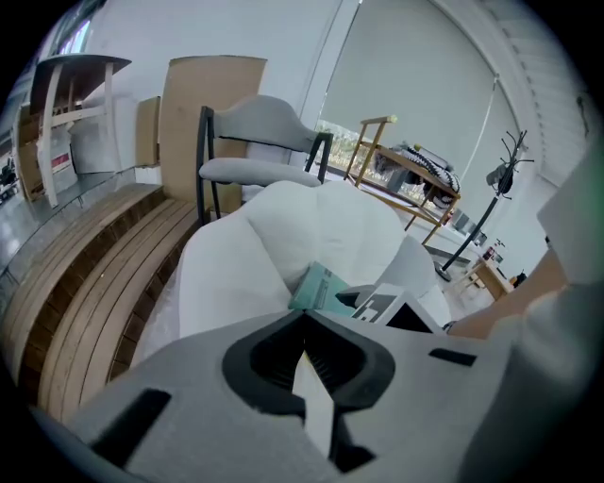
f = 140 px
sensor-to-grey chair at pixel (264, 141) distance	670 mm
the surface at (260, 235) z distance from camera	318 mm
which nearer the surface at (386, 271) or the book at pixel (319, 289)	the book at pixel (319, 289)
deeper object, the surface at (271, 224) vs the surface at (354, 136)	the surface at (354, 136)
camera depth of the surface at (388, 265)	542 mm
